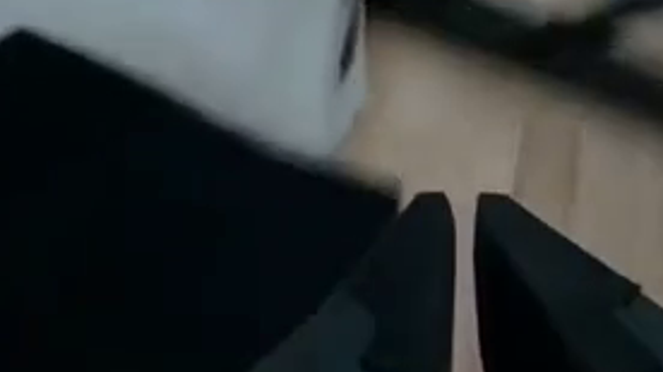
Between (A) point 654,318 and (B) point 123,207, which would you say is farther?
(B) point 123,207

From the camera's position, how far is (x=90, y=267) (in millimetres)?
364

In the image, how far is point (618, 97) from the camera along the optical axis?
2.009 feet

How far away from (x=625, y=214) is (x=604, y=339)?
503 millimetres

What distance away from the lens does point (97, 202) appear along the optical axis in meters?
0.382

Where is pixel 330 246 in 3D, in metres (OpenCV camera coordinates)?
(0.000, 0.031, 0.422)

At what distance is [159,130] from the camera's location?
0.422 meters

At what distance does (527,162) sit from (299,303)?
0.227 m

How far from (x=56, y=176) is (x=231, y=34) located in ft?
0.504

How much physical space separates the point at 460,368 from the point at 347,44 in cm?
21.3

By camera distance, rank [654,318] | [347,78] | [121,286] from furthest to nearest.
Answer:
[347,78], [121,286], [654,318]

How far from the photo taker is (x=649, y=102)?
0.611m

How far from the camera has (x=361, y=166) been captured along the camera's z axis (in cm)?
50.6

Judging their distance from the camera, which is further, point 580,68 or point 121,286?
point 580,68

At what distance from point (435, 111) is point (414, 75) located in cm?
3.8

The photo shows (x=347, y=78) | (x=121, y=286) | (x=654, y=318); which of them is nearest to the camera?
(x=654, y=318)

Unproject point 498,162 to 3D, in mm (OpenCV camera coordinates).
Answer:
(118, -17, 540)

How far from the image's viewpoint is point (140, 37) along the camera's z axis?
47.5 centimetres

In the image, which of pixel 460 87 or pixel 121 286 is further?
pixel 460 87

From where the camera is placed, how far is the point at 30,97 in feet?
1.342

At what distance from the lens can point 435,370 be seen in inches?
2.71

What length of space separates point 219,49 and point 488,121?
0.205m

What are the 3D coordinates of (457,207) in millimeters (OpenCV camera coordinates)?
(82, 13, 503)
